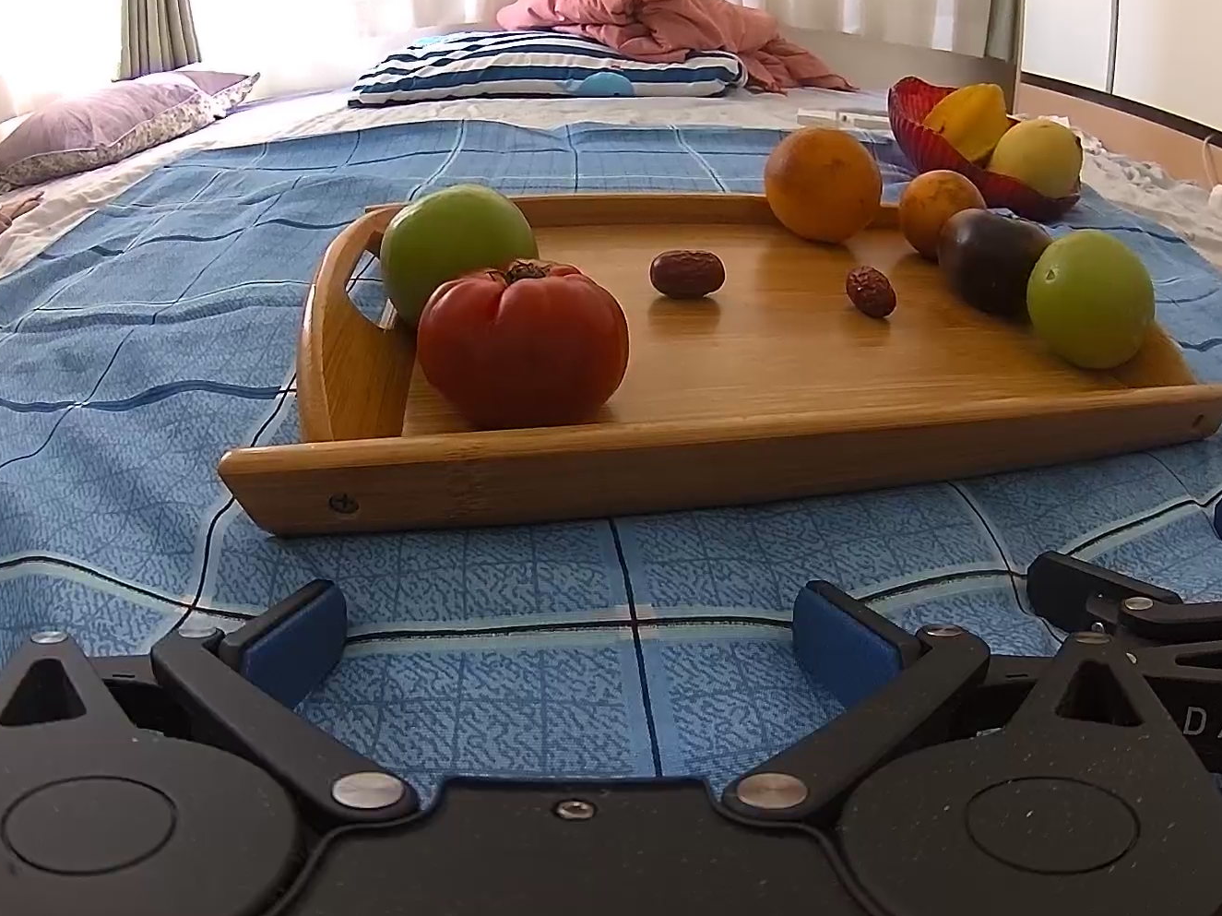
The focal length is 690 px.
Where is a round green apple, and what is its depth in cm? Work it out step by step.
Position in the image: (451, 232)
Opposite edges: (382, 281), (516, 206)
Apparent size = √((516 − 382)² + (281 − 206)²) = 154 px
Actual size ≈ 5.5 cm
Distance from the camera = focal length × actual size / apparent size = 690 × 5.5 / 154 = 24.6 cm
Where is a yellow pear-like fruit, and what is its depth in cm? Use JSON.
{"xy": [1040, 153], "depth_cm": 46.8}
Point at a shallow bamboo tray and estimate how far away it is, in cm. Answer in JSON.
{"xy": [769, 390], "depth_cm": 22.5}
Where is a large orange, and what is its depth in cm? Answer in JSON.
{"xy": [820, 178], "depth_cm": 33.2}
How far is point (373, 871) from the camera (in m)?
0.048
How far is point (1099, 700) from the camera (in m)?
0.069
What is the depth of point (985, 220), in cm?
27.1
